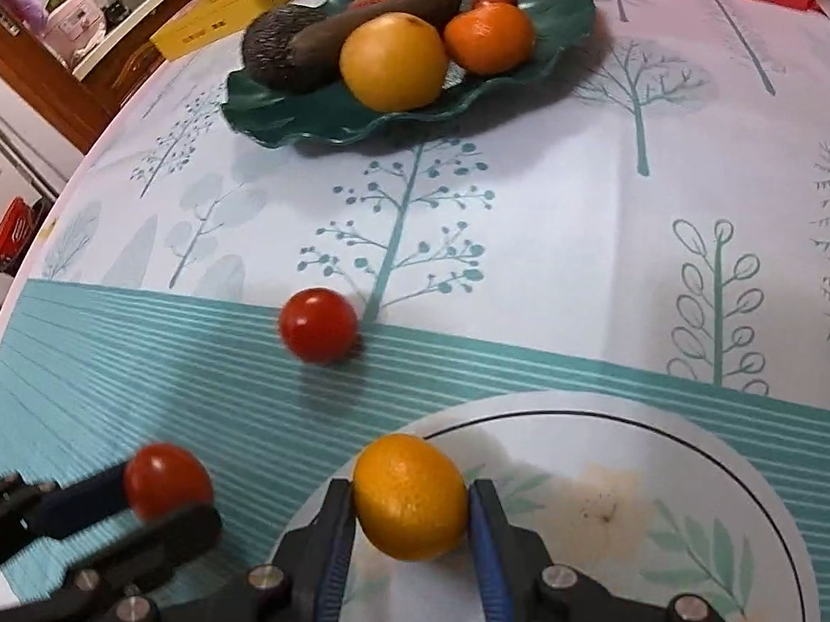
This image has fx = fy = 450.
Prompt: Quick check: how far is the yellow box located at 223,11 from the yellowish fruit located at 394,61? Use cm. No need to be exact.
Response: 36cm.

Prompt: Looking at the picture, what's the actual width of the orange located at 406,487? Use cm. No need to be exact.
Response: 3cm.

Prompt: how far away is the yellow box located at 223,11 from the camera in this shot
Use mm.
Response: 330mm.

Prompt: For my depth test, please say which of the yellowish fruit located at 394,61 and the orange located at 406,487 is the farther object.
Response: The yellowish fruit.

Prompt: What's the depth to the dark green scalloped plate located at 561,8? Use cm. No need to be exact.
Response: 18cm.

